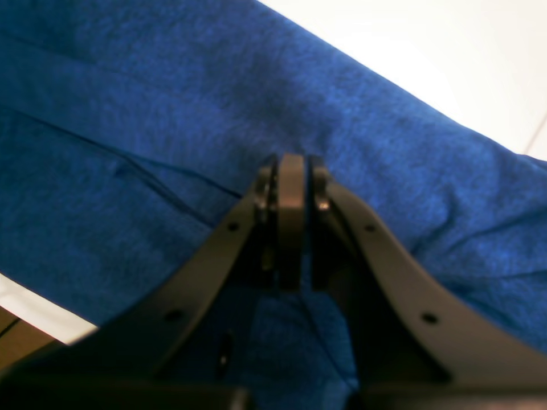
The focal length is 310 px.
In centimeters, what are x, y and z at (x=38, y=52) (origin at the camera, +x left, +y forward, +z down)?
(12.0, 17.0, -7.8)

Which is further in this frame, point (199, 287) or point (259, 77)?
point (259, 77)

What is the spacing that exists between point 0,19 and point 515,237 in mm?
280

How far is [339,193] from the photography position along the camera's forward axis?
0.097 m

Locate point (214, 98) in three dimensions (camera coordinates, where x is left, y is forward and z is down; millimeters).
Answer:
(29, 159, -53)

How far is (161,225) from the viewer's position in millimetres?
152

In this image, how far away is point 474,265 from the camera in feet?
0.436

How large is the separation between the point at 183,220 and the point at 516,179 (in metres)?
0.155

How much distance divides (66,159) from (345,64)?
0.470 feet

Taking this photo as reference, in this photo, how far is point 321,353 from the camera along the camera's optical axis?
144 mm

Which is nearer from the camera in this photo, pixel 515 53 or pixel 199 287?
pixel 199 287

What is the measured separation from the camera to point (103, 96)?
0.517 feet

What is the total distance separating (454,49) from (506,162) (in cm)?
6.4

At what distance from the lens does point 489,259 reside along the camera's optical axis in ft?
0.431

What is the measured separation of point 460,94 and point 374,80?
0.048m

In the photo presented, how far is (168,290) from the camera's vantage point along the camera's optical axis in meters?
0.065

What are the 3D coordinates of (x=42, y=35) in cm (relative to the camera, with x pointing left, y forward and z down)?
(12.0, 17.2, -8.9)

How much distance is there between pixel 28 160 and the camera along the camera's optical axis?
0.162 m

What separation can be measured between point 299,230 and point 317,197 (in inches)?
0.47

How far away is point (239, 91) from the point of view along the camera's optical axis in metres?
0.158

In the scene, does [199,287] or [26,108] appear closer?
[199,287]
